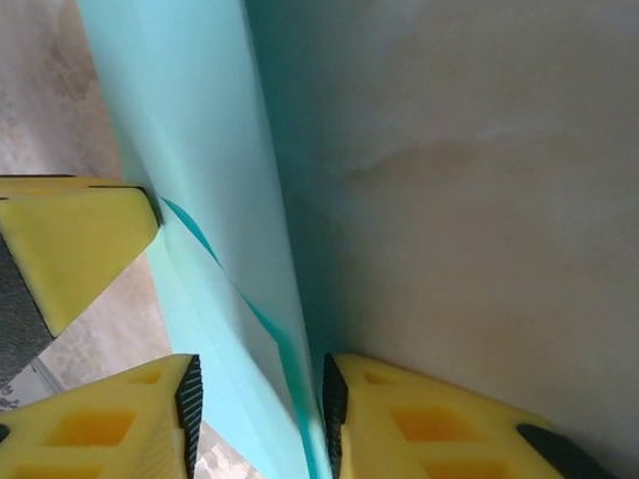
How far forward along the gripper's axis does the folded paper at (178, 89) sit relative to the gripper's fingertips in m? A rough figure will do.
Answer: 0.03 m
does the gripper's pointing line pass within 0.027 m of the folded paper at (178, 89)
Answer: nope
